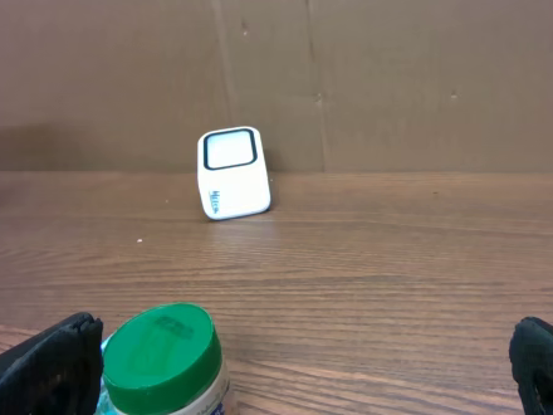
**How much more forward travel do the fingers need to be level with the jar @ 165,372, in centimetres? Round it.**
8 centimetres

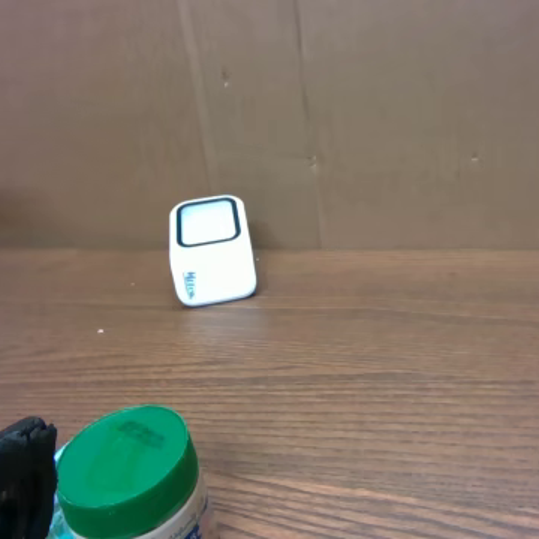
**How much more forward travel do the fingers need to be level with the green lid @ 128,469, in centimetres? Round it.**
10 centimetres

